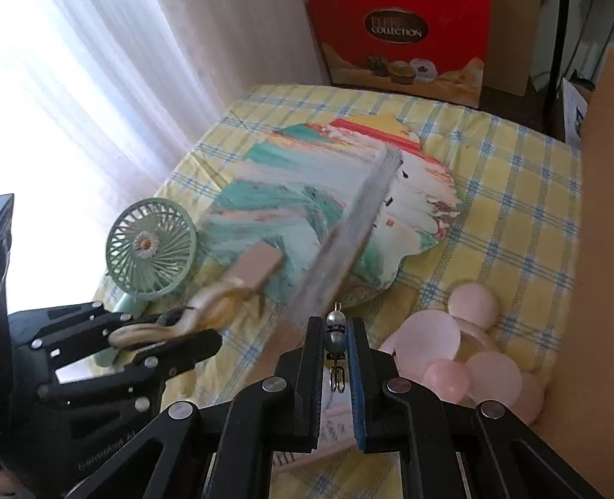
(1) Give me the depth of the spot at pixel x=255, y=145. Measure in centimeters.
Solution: About 29.9 centimeters from the camera.
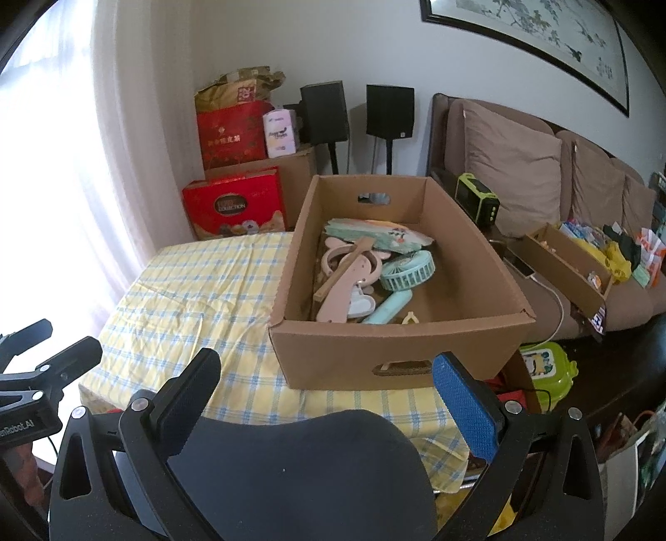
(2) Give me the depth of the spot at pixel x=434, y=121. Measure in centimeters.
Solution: About 91.9 centimeters from the camera.
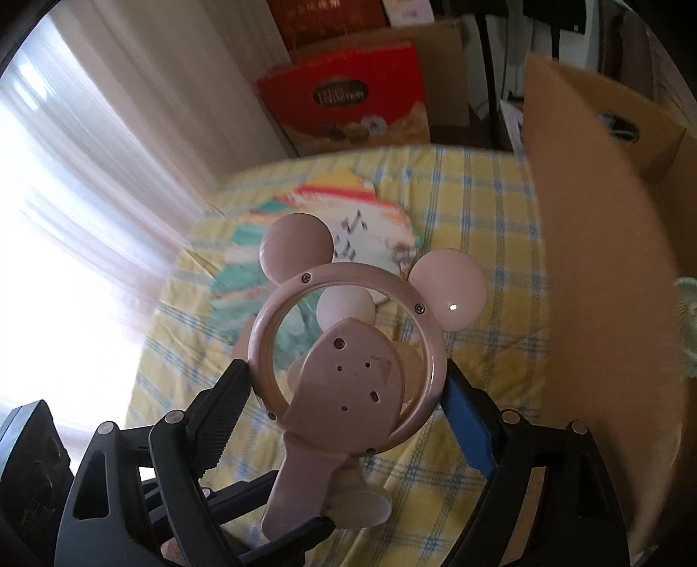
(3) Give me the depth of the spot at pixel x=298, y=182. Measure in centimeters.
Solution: About 28.1 centimeters from the camera.
